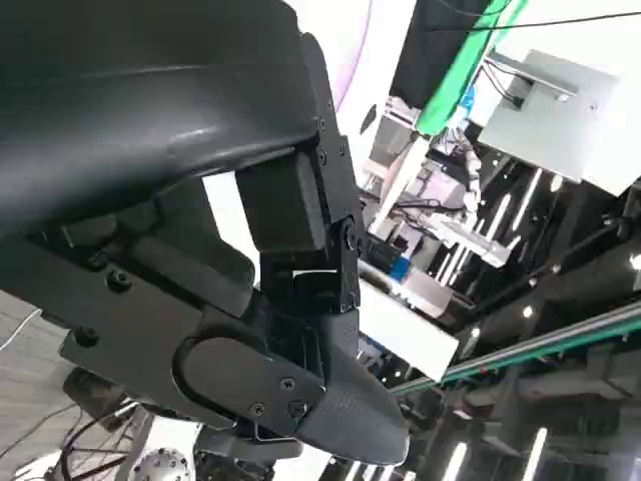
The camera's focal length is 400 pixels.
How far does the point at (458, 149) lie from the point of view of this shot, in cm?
225.6
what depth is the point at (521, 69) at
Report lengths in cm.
133.8
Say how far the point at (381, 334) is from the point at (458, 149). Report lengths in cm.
156.5
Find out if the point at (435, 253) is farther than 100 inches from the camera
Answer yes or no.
Yes
